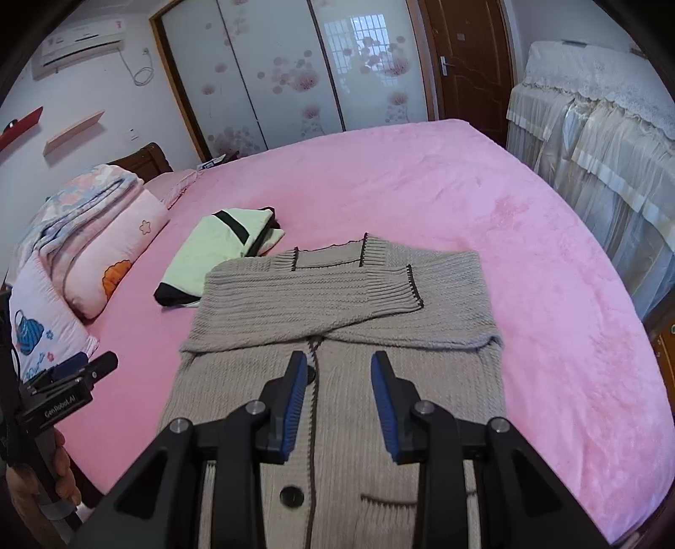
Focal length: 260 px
Please determine whether point (205, 209) is closer to the camera than point (147, 262). Write 1 for yes and 0 for no. -> 0
What depth does the camera see point (179, 331) at? -> 48.0 centimetres
In the actual world, point (453, 105) is how far from point (179, 331)? -> 291.4 centimetres
If you measured from the camera, would point (304, 504) or point (453, 105) be closer? -> point (304, 504)
Point (234, 288) or point (522, 387), farther from camera? -> point (234, 288)
Kindly provide the distance between point (522, 387) and point (205, 209). -> 116.5 centimetres
Could you tell me how far apart point (147, 262) and point (304, 504) really are? -> 93.8 centimetres
